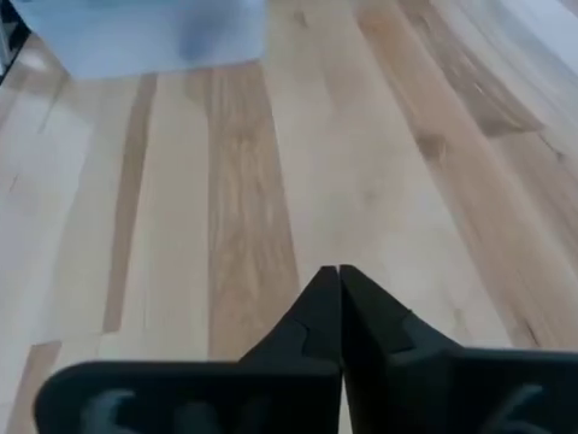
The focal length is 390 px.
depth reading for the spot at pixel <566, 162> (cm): 22.6
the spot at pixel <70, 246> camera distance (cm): 23.2
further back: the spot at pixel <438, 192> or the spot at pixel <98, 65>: spot at pixel <98, 65>
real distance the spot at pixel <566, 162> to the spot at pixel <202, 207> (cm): 21.8
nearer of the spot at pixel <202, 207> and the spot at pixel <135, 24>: spot at pixel <202, 207>
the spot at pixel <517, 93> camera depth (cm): 26.8
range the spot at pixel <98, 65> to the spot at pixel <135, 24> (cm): 5.5
